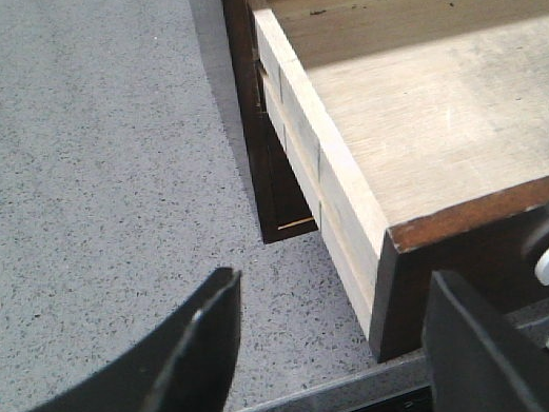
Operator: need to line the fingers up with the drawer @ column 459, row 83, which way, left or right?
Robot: right
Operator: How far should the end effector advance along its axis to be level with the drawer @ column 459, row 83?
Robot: approximately 20.2 centimeters
